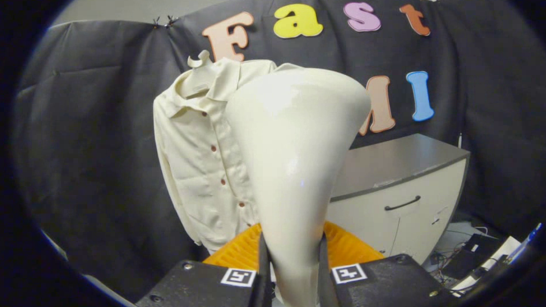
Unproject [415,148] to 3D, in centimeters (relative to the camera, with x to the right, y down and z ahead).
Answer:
(49.8, -1.1, 51.8)

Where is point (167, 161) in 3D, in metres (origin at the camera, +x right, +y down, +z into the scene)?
(-0.335, 0.035, 0.518)

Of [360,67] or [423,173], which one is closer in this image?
[423,173]

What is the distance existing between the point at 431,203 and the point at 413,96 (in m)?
0.671

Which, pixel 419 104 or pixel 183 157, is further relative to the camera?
pixel 419 104

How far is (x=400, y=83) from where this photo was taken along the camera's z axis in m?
0.709

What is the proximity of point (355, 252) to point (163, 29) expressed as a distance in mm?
1286

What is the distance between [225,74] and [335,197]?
452 mm

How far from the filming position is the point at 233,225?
514 mm

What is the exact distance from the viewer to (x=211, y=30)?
0.743m

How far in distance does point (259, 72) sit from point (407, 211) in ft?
1.961

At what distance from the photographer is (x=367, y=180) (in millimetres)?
437

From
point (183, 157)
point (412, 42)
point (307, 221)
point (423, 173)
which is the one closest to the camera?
point (307, 221)

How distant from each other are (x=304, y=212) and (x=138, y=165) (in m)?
0.848

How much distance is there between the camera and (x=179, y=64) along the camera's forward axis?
31.73 inches

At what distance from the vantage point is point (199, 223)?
0.535 m

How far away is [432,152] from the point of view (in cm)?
42.9

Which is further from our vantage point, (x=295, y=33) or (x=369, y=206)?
(x=295, y=33)

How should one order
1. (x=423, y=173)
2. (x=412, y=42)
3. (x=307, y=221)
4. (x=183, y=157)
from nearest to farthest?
(x=307, y=221)
(x=423, y=173)
(x=183, y=157)
(x=412, y=42)

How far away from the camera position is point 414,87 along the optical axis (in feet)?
2.280

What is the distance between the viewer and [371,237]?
432 mm

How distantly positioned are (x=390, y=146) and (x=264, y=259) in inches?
27.59

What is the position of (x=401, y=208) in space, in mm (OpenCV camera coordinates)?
(341, 184, 397)
